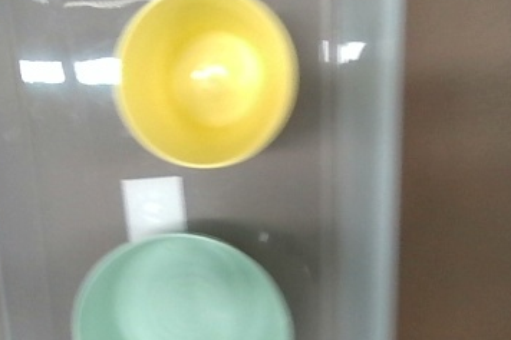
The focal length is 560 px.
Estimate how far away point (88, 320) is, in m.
0.32
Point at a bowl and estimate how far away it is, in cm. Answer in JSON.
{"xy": [205, 92], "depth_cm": 31.7}
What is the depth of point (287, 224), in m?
0.34
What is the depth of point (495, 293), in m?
0.34
